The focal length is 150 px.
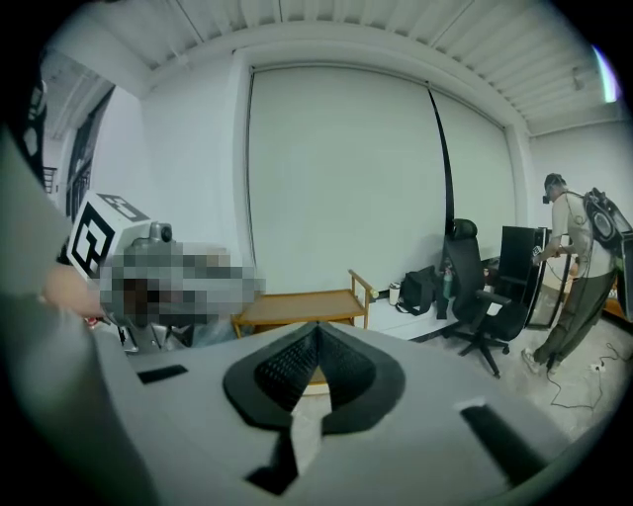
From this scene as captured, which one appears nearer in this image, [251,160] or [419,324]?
[251,160]

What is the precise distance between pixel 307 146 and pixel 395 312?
143.2 cm

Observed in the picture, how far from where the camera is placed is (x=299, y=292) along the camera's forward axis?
1.118m

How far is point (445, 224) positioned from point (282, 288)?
5.204 ft

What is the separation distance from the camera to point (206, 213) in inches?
31.27

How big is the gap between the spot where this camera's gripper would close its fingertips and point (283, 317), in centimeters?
65.0

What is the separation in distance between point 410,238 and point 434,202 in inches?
16.87

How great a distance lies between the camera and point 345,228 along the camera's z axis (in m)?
1.075

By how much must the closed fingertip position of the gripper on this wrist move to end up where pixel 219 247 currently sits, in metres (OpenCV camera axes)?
(-0.609, -0.055, 0.716)

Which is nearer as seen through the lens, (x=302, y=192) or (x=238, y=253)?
(x=238, y=253)

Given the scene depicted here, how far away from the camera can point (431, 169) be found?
1055 millimetres

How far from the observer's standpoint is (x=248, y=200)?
0.966m

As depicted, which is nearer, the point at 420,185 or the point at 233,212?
the point at 233,212

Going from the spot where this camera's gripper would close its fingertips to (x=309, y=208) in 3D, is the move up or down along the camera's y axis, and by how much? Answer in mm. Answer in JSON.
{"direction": "up", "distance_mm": 336}

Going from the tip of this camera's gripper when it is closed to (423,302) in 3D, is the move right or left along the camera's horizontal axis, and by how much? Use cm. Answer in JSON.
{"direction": "right", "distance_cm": 77.3}

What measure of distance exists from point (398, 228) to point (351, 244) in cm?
41.8

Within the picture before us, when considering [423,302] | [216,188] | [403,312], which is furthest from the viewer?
[403,312]

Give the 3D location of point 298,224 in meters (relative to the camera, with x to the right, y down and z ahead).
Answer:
(-0.142, -0.164, 1.037)

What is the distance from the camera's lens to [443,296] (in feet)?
3.143

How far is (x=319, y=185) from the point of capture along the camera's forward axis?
100.6cm

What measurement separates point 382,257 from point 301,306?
752 mm

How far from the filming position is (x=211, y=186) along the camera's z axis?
0.773 meters

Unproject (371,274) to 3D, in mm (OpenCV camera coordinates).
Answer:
(431, 214, 1155)

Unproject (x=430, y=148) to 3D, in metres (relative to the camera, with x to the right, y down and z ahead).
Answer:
(1.034, -0.914, 1.019)

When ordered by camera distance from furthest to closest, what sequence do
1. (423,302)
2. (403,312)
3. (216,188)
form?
(403,312)
(423,302)
(216,188)

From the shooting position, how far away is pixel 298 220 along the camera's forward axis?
40.68 inches

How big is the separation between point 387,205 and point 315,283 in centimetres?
82.7
